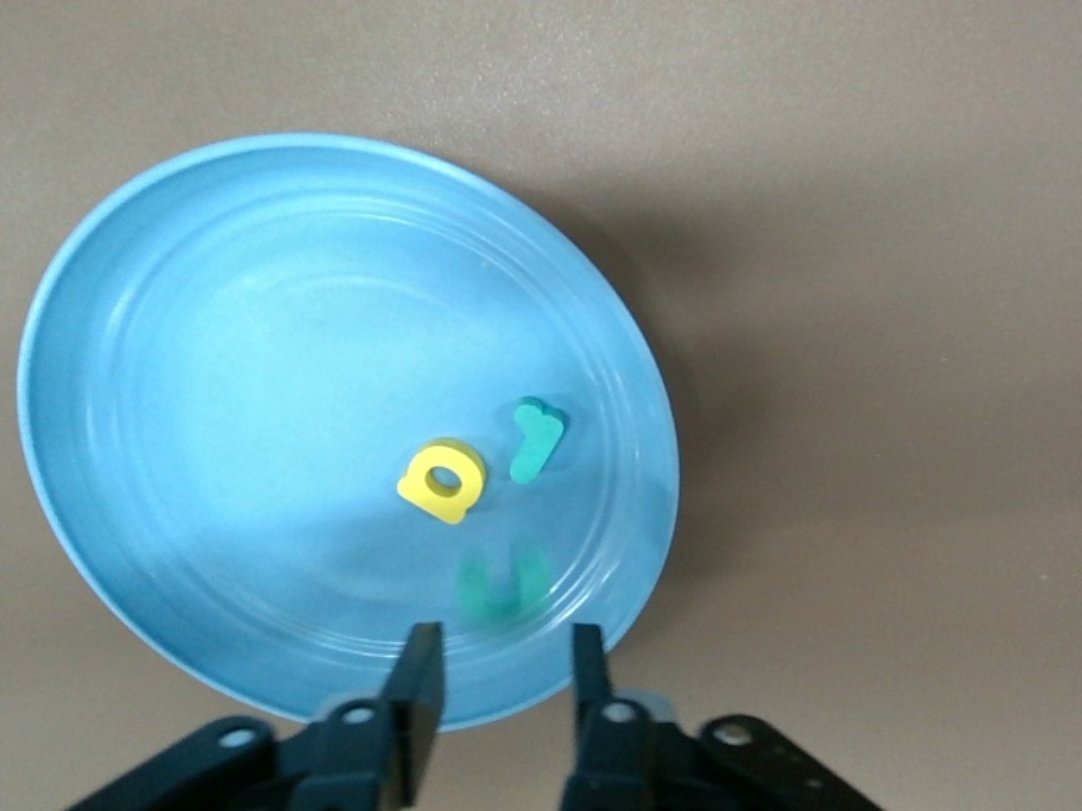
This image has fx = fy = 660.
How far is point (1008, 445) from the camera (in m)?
0.207
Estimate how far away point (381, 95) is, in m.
0.179
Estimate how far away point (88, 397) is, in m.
0.198
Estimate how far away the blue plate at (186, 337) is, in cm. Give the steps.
Real size ≈ 19.2 cm
Opposite edges: (17, 407), (676, 452)
Apparent size = √((676 - 17)² + (452 - 407)²) = 661 px
Depth = focal length · real size / apparent size = 660 · 19.2 / 661 = 19.2 cm
